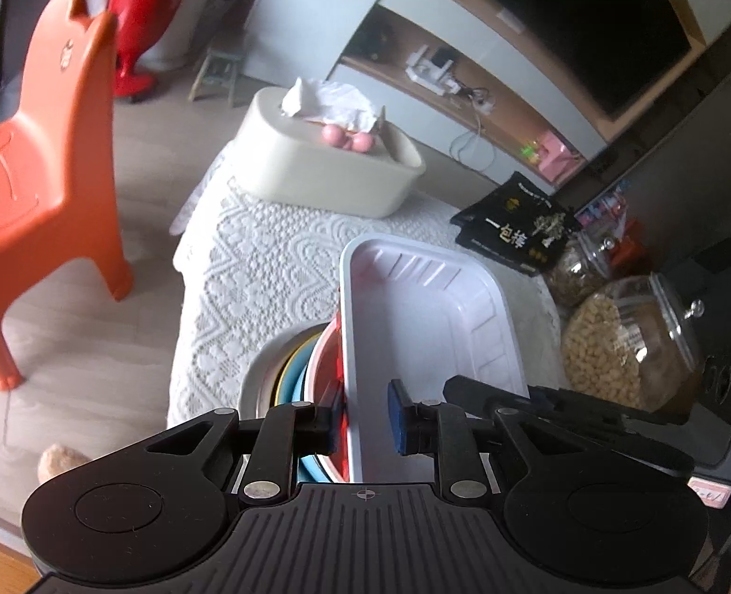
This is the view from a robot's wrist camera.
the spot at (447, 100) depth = 171.5 cm
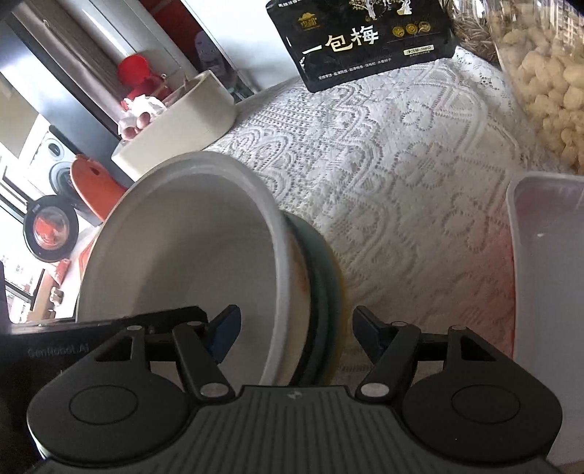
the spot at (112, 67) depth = 104.3 cm
